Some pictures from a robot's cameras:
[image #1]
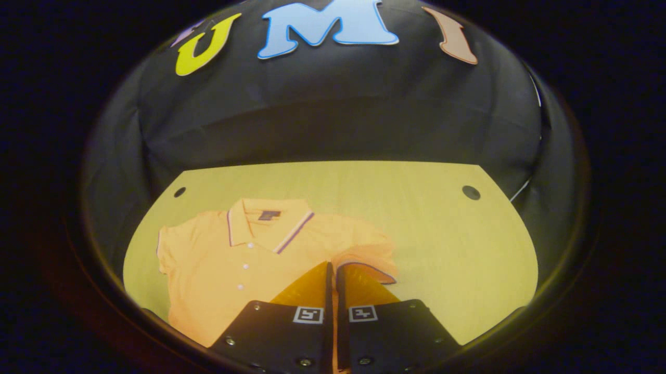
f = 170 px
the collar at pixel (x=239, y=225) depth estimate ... 26.8 cm
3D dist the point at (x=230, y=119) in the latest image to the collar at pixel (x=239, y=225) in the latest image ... 35.8 cm
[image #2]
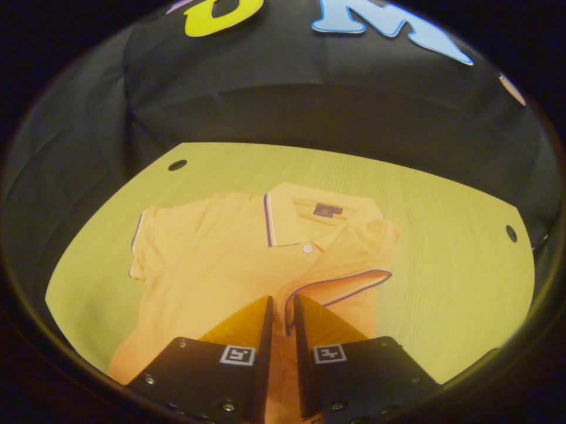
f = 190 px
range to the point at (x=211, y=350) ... 6.0 cm
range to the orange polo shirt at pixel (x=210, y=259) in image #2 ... 20.8 cm
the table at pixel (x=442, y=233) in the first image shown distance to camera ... 23.6 cm
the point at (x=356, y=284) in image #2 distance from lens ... 17.0 cm
